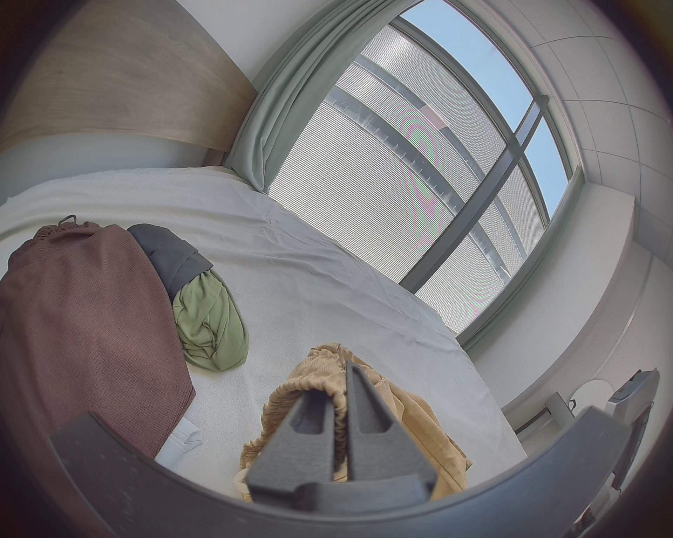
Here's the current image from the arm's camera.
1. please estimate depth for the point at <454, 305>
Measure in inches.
Estimated at 61.3 inches.
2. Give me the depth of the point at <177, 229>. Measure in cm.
The camera is 29.6 centimeters from the point at <177, 229>.
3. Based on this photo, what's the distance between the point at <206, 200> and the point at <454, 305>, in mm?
It comes to 1980 millimeters.
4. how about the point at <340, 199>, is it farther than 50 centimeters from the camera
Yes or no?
yes
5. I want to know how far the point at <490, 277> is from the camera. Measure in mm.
Roughly 1459 millimeters.
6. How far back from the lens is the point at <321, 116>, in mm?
Approximately 881 millimeters.
